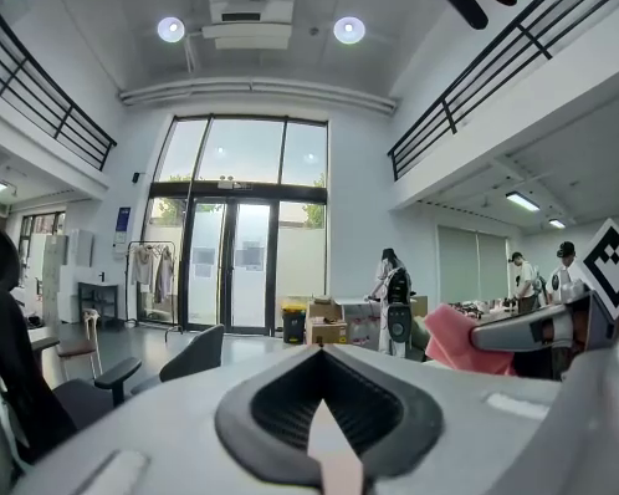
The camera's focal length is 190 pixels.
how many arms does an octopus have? an octopus has eight arms.
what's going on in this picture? it's a wide-angle view of a bright, two-level workspace with tall glass doors, a clothes rack, chairs, boxes and a few people standing on the right, with a pale surface and a black-rimmed opening up close.
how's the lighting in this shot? it's fairly bright, with daylight coming through the tall windows and ceiling lights on.
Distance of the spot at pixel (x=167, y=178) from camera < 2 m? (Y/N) N
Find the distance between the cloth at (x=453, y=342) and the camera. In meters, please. 0.16 m
